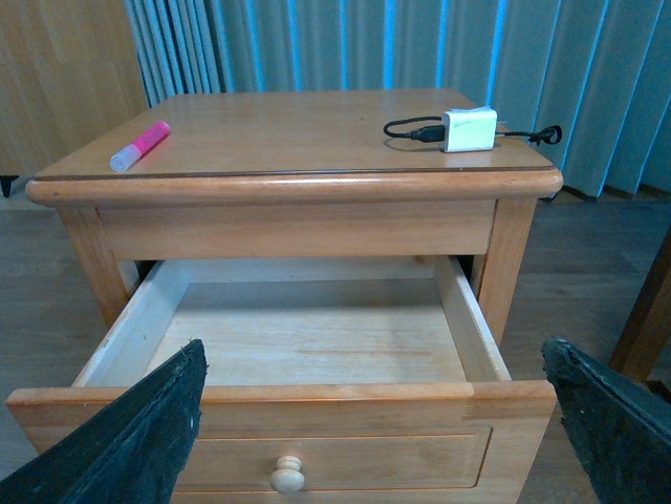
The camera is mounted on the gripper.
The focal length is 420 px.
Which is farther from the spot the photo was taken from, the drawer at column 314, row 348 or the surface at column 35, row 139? the surface at column 35, row 139
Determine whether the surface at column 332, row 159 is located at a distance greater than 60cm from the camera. no
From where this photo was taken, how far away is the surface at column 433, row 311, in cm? about 52cm
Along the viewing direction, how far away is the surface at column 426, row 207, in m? about 0.39m
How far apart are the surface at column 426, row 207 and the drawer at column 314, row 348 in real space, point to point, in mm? about 198mm
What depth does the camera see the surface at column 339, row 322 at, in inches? about 20in
